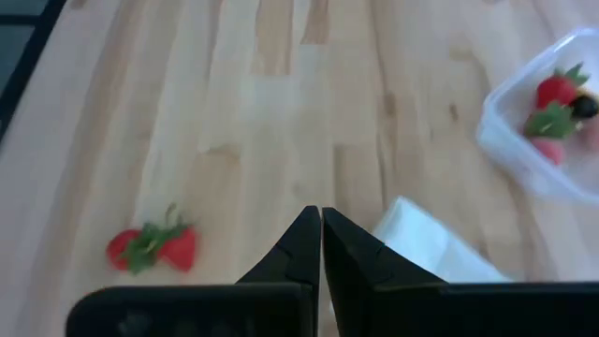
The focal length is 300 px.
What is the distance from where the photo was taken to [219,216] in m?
0.266

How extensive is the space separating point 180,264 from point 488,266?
23.8 centimetres

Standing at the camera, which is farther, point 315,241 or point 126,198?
point 126,198

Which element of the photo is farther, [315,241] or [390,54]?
[390,54]

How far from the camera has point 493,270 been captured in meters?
0.232

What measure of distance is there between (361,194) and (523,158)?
0.136 metres

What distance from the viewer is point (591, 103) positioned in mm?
297

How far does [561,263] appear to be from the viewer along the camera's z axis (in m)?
0.257

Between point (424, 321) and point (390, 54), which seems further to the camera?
point (390, 54)

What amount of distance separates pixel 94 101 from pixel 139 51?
0.248ft

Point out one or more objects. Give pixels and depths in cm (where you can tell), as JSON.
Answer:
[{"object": "tub", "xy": [524, 140]}, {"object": "strawberry", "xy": [154, 247], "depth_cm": 22.7}]

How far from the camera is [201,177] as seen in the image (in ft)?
0.917

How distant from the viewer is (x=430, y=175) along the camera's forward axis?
287mm

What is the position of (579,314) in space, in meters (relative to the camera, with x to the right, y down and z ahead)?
(0.034, 0.018, 0.036)

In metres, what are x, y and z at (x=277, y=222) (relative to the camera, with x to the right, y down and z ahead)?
(-0.018, 0.049, 0.265)

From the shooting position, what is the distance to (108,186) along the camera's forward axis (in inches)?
10.76

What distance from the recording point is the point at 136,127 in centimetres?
29.8

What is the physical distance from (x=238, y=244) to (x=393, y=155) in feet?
0.544
